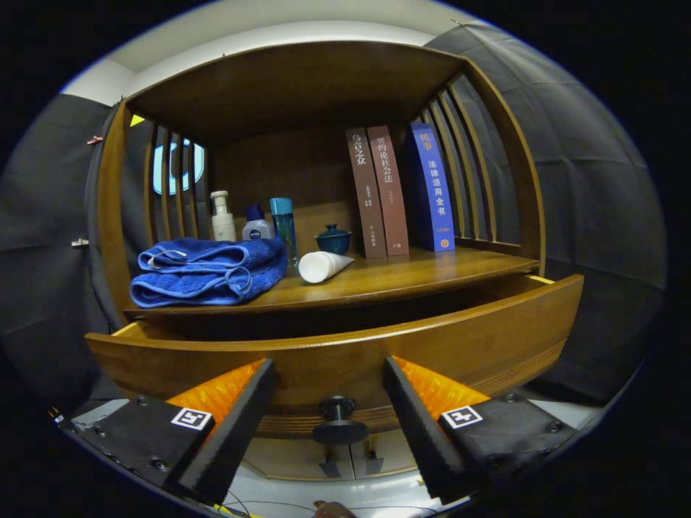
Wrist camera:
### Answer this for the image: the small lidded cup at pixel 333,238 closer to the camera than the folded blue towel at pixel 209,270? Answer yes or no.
no

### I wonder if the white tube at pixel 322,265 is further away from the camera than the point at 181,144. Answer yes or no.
no

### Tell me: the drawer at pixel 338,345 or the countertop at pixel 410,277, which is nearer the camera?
drawer

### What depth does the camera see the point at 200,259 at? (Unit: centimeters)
23.9

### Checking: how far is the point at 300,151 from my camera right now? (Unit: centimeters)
51.1

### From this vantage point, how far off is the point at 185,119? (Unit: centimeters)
29.9

